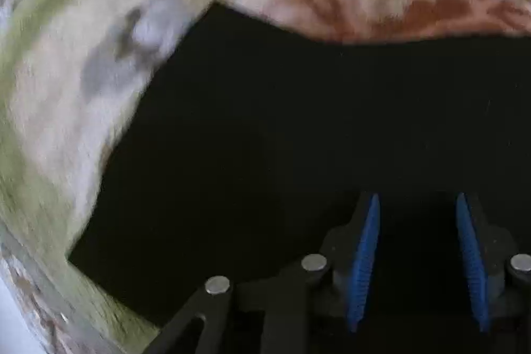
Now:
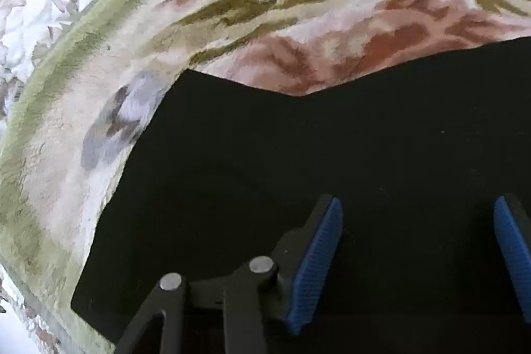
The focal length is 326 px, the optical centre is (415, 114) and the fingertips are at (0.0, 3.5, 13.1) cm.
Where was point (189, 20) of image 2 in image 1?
out of view
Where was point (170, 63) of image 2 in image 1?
out of view
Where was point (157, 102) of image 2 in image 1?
[182, 31]
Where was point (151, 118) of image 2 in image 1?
[175, 49]
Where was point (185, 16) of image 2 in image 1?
out of view
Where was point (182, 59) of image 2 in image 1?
out of view
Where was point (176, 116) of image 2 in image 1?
[202, 50]
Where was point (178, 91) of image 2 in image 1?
[207, 22]
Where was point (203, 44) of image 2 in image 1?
out of view
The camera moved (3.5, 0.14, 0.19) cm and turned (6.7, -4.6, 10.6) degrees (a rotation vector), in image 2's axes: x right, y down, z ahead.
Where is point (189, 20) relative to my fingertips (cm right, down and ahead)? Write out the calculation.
In image 1: out of view, so can't triangulate
Estimated depth ≈ 21.0 cm
Right of the camera ≈ -18.3 cm
Down from the camera ≈ -7.6 cm
Offset = (right, down, depth) - fingertips = (-18.3, -7.6, 21.0) - (0.0, 3.5, 13.1) = (-18.3, -11.1, 7.9) cm
Would closing now pinch that exact spot? no
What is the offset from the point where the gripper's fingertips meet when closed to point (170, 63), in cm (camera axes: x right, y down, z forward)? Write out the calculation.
In image 1: out of view, so can't triangulate
Estimated depth ≈ 18.2 cm
Right of the camera ≈ -17.5 cm
Down from the camera ≈ -3.7 cm
Offset = (right, down, depth) - fingertips = (-17.5, -3.7, 18.2) - (0.0, 3.5, 13.1) = (-17.5, -7.2, 5.1) cm
Would closing now pinch that exact spot? no
